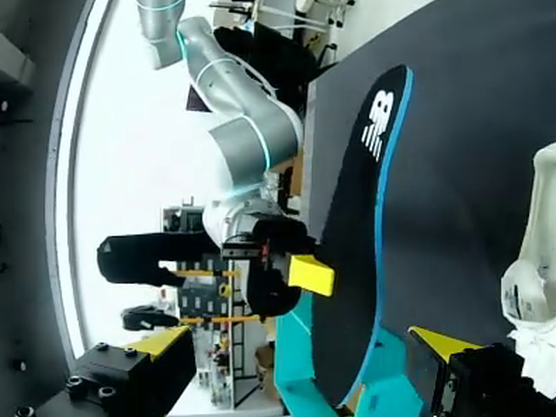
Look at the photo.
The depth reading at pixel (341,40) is 2.4 m.
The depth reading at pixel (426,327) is 0.4 m.
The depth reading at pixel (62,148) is 2.3 m.
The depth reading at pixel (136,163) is 2.9 m.
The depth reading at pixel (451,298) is 0.4 m.
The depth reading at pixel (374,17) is 1.9 m.
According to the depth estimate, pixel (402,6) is 1.5 m from the camera.
